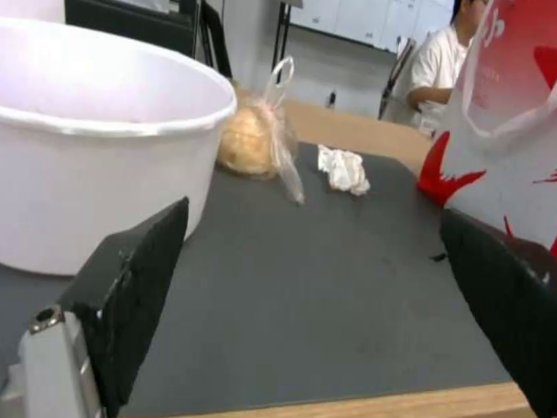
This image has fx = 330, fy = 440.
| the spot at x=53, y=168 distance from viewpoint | 0.180 metres |
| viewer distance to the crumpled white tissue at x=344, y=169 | 0.439 metres |
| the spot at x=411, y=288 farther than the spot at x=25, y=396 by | 0.249 metres |
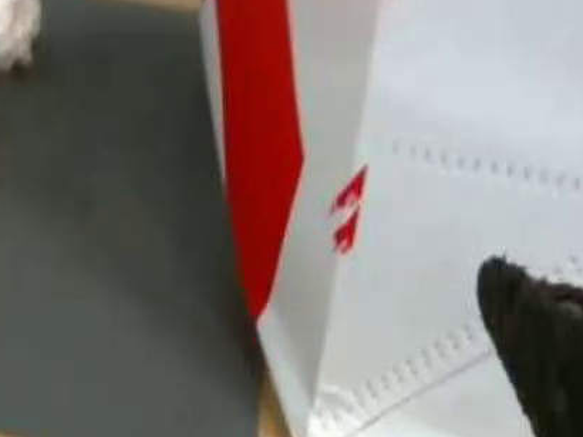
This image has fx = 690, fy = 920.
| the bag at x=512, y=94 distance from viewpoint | 0.227 metres |
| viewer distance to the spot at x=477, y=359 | 0.254 metres |
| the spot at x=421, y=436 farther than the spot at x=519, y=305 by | 0.137 metres |
